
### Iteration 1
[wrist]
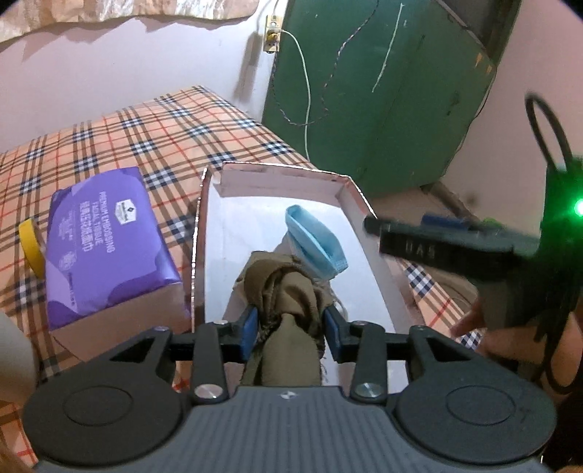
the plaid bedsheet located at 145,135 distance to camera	378 millimetres

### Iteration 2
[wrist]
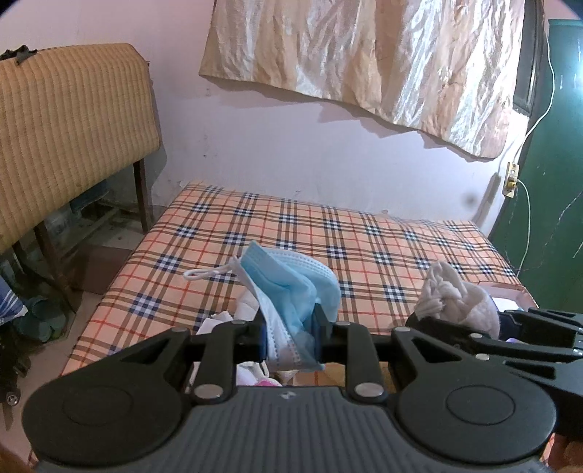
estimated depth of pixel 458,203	1095 millimetres
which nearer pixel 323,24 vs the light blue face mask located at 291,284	the light blue face mask located at 291,284
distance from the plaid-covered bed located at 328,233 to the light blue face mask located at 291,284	450 millimetres
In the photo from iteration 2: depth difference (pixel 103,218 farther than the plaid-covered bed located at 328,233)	465 millimetres
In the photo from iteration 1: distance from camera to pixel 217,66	859 millimetres

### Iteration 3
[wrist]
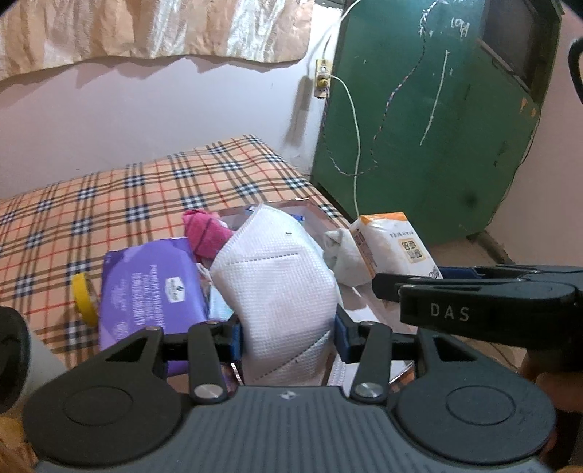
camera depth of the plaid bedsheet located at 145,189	427 millimetres
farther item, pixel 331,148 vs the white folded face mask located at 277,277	pixel 331,148
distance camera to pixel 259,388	61 millimetres

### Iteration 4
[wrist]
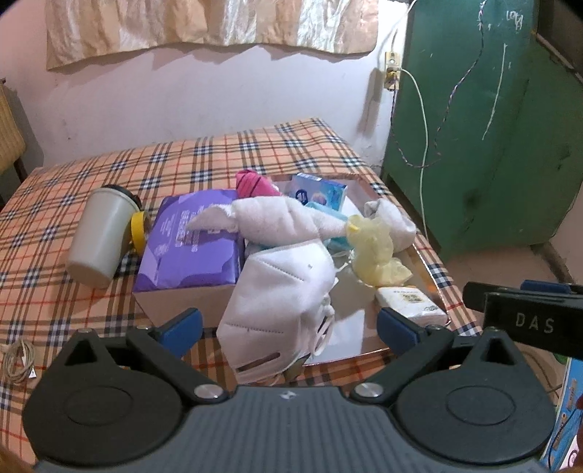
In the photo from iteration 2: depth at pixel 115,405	46 millimetres
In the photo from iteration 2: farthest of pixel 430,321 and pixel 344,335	pixel 430,321
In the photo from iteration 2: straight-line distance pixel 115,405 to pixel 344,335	84 millimetres
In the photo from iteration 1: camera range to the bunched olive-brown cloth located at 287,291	133 millimetres
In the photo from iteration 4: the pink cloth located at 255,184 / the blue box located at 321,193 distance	88 millimetres
